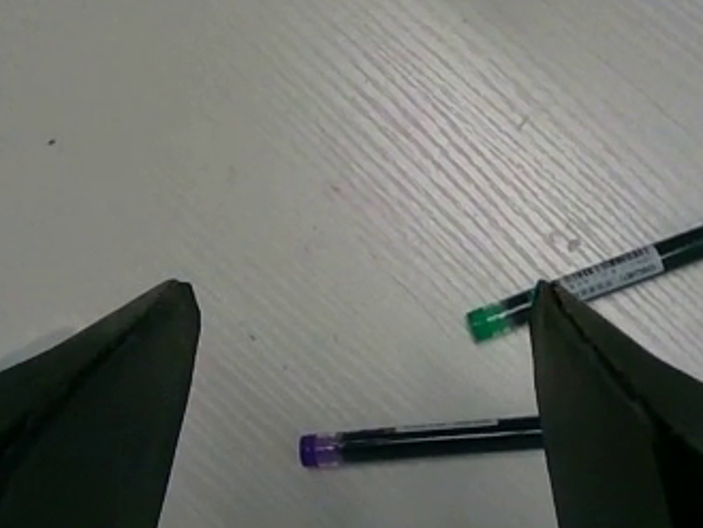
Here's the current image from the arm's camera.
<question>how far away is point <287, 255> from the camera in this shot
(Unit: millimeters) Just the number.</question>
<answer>261</answer>
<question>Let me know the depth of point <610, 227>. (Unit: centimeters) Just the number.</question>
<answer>24.9</answer>
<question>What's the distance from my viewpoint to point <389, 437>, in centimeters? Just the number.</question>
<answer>24.8</answer>
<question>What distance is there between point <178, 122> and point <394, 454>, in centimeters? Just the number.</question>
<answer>12.4</answer>
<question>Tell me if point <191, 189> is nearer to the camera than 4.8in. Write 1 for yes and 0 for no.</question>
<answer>0</answer>
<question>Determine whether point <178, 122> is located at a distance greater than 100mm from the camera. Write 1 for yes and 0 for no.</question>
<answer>1</answer>
